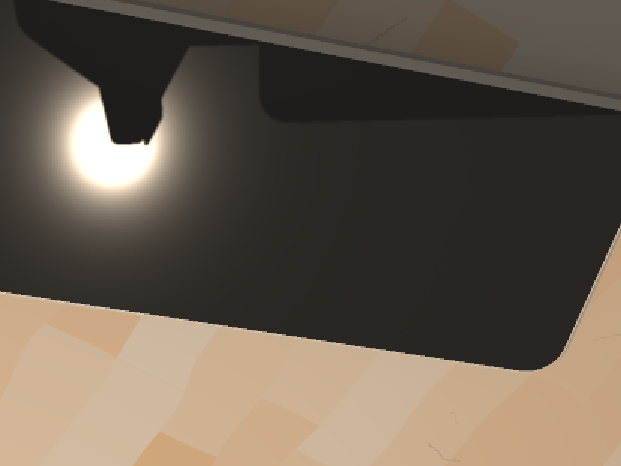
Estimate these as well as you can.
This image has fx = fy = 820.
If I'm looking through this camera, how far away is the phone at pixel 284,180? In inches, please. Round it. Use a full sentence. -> The phone at pixel 284,180 lies at roughly 7 inches from the camera.
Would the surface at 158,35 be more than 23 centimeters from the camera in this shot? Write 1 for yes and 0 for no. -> 0
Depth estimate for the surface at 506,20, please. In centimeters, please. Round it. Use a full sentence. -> The camera sees the surface at 506,20 at a depth of 18 centimeters.
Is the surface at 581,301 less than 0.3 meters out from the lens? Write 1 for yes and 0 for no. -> 1
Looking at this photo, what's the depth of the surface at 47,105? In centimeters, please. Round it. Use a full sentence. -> From the viewpoint of this photo, the surface at 47,105 is 18 centimeters away.
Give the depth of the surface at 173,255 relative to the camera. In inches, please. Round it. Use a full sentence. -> The distance between the lens and the surface at 173,255 is 8 inches.
